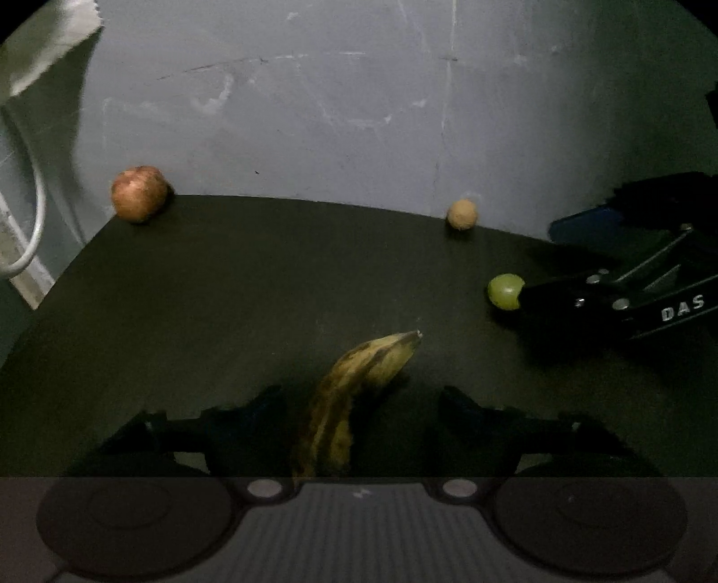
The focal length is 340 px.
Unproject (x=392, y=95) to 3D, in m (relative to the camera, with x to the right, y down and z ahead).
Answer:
(0.021, -0.162, 0.213)

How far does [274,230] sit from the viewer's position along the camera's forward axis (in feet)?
0.896

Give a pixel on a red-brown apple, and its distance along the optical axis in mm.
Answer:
(137,193), 260 mm

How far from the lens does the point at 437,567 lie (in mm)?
35

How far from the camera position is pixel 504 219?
274 millimetres

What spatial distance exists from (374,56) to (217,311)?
0.711 ft

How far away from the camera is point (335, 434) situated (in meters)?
0.137

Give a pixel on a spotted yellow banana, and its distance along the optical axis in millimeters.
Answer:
(354, 385), 153 millimeters

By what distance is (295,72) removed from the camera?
20.7cm

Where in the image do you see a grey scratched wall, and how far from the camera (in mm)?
(359, 112), 228 mm

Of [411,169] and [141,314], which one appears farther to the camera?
[411,169]

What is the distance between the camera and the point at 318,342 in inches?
7.98

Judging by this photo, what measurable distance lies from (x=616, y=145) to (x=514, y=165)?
0.095 meters

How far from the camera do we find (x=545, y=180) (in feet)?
0.766

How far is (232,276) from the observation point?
0.238m

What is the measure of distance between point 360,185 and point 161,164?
23.0 centimetres

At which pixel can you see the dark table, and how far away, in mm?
[234,287], 231 mm

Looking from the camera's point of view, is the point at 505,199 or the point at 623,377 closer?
the point at 623,377

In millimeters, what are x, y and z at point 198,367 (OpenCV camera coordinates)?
(-105, 36, 189)

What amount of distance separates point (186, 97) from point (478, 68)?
0.255 metres

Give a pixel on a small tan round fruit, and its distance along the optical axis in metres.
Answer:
(462, 214), 0.258 metres

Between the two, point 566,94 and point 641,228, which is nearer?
point 641,228
